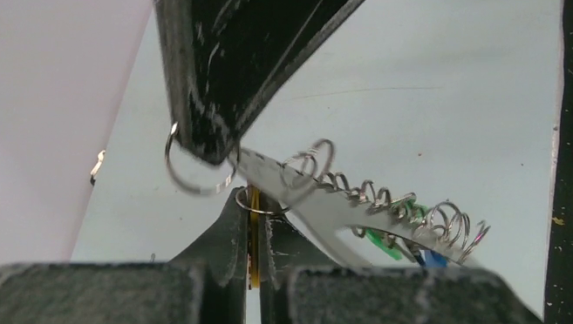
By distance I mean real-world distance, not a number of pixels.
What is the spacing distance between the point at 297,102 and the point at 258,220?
1.297 ft

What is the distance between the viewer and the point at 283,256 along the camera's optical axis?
0.08 meters

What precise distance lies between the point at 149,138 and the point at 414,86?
1.478ft

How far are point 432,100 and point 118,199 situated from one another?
1.745ft

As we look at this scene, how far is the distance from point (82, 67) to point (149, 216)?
331 mm

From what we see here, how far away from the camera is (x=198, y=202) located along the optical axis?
1.756 feet

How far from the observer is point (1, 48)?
1.876 feet

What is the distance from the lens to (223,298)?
46 millimetres

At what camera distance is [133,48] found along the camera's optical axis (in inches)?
30.14

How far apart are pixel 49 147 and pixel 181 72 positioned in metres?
0.68

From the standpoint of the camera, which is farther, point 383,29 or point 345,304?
point 383,29

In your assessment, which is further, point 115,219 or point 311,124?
point 115,219

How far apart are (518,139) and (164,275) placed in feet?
1.24

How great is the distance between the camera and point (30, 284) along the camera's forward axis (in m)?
0.03

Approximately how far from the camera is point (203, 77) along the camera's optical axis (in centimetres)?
9.5

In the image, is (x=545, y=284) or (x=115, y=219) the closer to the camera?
(x=545, y=284)

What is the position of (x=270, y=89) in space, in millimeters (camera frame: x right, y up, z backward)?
(-5, 21, -107)

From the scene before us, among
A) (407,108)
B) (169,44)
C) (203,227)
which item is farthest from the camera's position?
(203,227)

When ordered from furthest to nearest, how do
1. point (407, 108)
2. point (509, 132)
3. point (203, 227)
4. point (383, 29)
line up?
point (203, 227) → point (383, 29) → point (407, 108) → point (509, 132)

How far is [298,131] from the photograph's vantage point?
18.72 inches

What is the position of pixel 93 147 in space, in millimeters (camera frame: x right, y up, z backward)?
(-380, 28, -712)

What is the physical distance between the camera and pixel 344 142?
17.15 inches

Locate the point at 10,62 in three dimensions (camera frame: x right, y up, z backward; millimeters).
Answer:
(-460, 166, -583)
